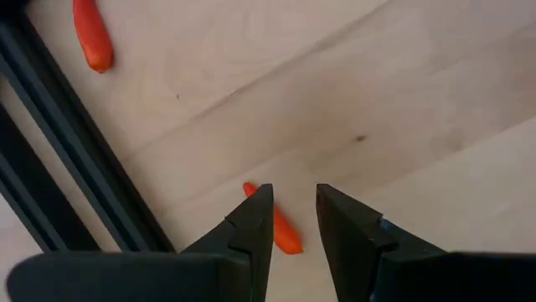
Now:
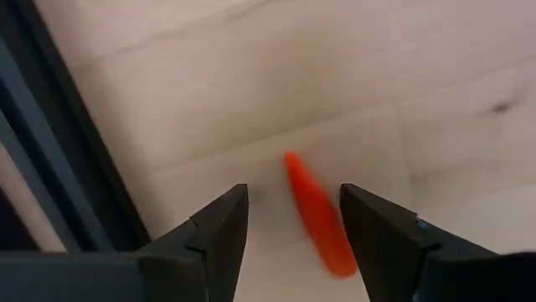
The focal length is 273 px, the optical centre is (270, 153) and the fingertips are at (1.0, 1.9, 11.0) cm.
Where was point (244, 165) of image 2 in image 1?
[223, 195]
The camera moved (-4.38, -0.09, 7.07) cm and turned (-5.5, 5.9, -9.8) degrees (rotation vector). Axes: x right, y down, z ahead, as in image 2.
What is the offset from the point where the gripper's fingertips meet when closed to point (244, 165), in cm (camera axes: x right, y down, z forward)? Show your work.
Same point in image 1: (223, 195)
Lens distortion: small
With the camera's turn undone = (223, 195) rotated by (5.5, -5.9, 9.8) degrees = (190, 158)
Parallax in x = 190 - 244 = -54 px
Pixels from centre = 190 - 270 = -80 px
Depth = (focal length · move right - pixels from centre · move ahead) / parallax = (273 · (-4.38) - (-80) · 7.07) / (-54) = (-1195.74 - (-565.6)) / (-54) = -630.14 / (-54) = 11.7 cm
Right of the camera = (x - centre x) · depth / focal length = (244 - 270) · 11.7 / 273 = -1.1 cm
Down from the camera = (y - centre y) · depth / focal length = (165 - 153) · 11.7 / 273 = 0.5 cm
Offset = (right, down, depth) - fingertips = (-1.1, 0.5, 11.7) - (1.0, 1.9, 11.0) = (-2.1, -1.4, 0.7) cm
Between the fingers? maybe
